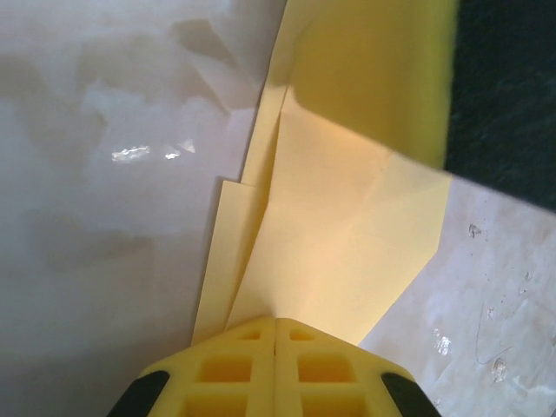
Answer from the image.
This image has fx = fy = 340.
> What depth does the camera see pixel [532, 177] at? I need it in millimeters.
Approximately 38 millimeters.
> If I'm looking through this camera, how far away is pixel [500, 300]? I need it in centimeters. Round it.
18 centimeters, roughly.
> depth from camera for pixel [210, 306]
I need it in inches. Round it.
Its depth is about 3 inches.
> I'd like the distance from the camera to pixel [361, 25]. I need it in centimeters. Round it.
About 6 centimeters.
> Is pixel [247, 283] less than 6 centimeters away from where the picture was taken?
No
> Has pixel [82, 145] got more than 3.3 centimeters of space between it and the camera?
Yes
